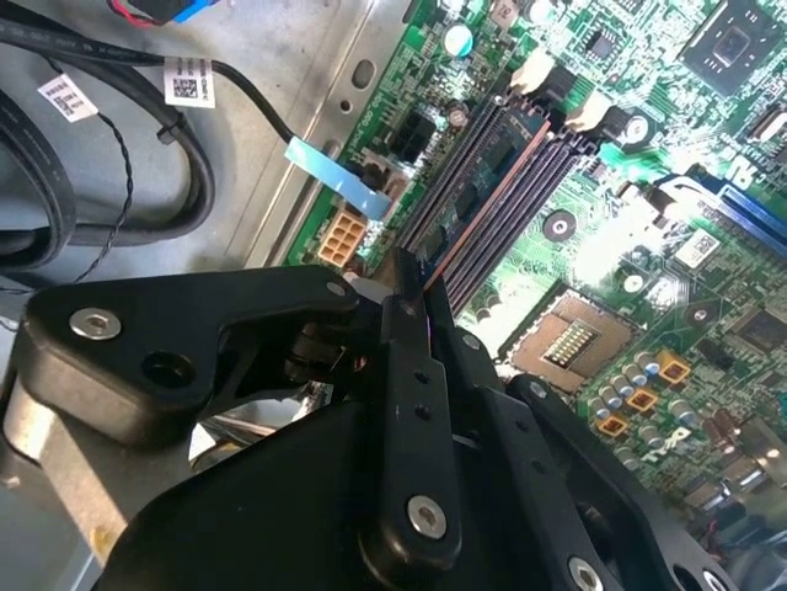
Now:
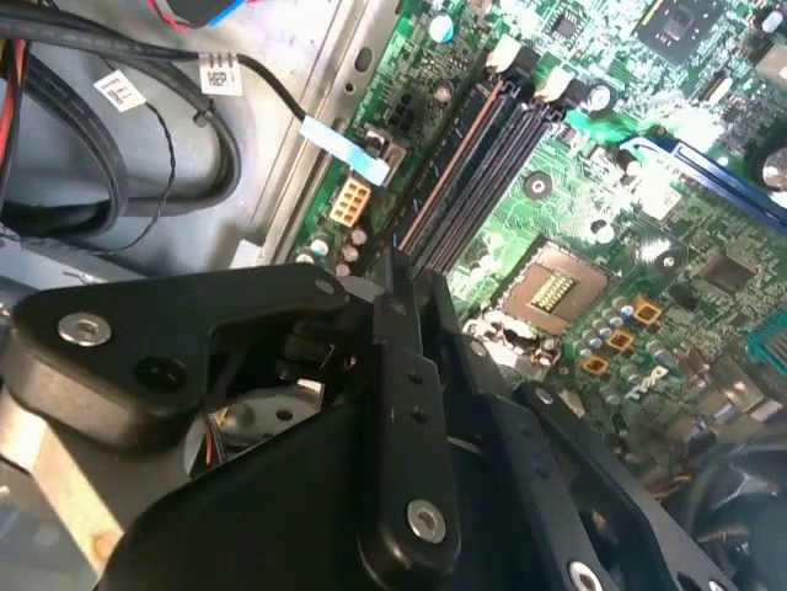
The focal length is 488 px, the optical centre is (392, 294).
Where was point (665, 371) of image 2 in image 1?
[688, 432]
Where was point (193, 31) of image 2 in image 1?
[156, 28]
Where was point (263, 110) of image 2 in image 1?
[242, 127]
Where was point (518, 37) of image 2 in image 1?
[549, 55]
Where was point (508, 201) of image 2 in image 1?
[524, 242]
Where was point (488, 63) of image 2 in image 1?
[514, 82]
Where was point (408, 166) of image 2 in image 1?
[411, 200]
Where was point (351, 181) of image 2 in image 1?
[343, 215]
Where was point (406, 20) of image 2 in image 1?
[416, 29]
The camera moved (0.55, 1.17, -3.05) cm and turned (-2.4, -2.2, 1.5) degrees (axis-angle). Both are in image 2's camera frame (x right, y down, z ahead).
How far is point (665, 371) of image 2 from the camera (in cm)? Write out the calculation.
Match in image 1: (688, 432)
Lens distortion: small
Corrected for the turn = (688, 432) rotated by (2.4, 2.2, -1.5) degrees = (714, 405)
Shift in x = 714 - 665 = 49 px
Pixels from centre = 714 - 392 = 322 px
Depth = (focal length * move right - pixels from centre * move ahead) / shift = (488 * 0.55 - 322 * (-3.05)) / 49 = (268.4 - (-982.1)) / 49 = 1250.5 / 49 = 25.5 cm
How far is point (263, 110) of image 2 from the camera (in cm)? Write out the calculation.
Match in image 1: (242, 127)
Lens distortion: small
Corrected for the turn = (242, 127) rotated by (2.4, 2.2, -1.5) degrees = (256, 110)
Shift in x = 256 - 263 = -7 px, too small to triangulate
Depth by eye: about 19.9 cm
